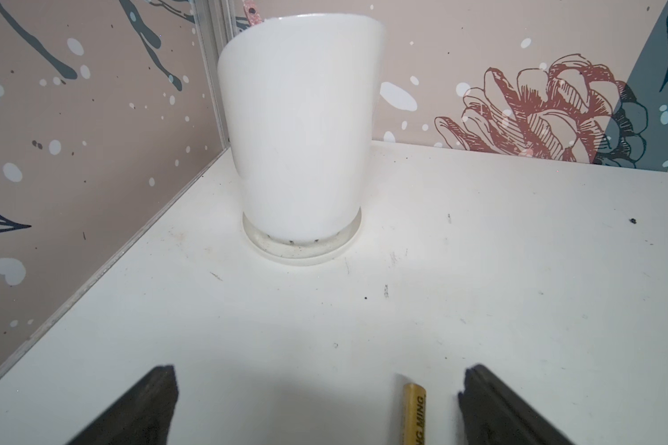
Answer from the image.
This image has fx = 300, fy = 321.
[INFO] alignment offset from the gripper axis to the cup: Left: 1 cm, then up: 4 cm
[INFO] jaw tips to the cup forward along the tool axis: 14 cm
[INFO] end effector approach offset of the gold battery: 3 cm
[INFO] the gold battery L/R of the fingertips: Right
